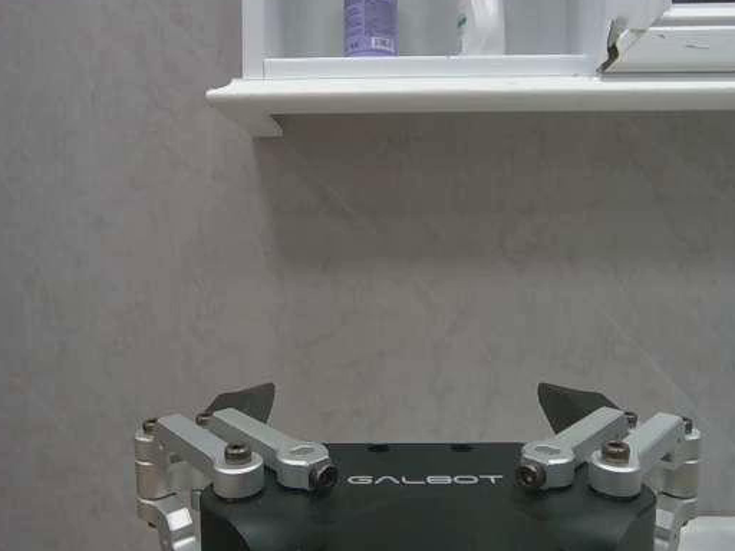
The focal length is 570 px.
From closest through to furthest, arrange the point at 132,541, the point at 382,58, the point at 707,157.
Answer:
the point at 382,58 → the point at 707,157 → the point at 132,541

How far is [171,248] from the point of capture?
555 mm

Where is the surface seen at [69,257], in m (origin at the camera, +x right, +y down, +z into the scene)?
(-0.296, -0.018, 0.562)

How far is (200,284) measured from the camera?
555mm

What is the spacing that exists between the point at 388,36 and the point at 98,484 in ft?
1.675

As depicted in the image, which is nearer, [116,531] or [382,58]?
[382,58]

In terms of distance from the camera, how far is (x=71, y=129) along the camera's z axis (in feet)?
1.822

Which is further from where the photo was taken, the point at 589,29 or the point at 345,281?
the point at 345,281

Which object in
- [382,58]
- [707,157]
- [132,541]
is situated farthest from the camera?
[132,541]

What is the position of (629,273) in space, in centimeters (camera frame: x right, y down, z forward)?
(24.9, -0.2, 52.8)

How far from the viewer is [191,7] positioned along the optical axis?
1.775ft

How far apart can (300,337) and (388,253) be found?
118mm

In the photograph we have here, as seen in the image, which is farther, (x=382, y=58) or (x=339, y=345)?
(x=339, y=345)

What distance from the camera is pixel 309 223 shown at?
0.544m

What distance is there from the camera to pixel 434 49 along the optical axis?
52.6cm

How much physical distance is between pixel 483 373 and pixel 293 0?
39.9cm

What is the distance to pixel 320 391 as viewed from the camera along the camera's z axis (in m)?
0.553

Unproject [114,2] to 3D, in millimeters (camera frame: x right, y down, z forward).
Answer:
(-248, -267, 546)

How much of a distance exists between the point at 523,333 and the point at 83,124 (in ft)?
1.559

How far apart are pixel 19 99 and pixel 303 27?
0.959ft

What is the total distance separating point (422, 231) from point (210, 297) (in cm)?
21.7

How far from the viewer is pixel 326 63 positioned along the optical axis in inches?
17.12

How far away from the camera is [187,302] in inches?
21.90
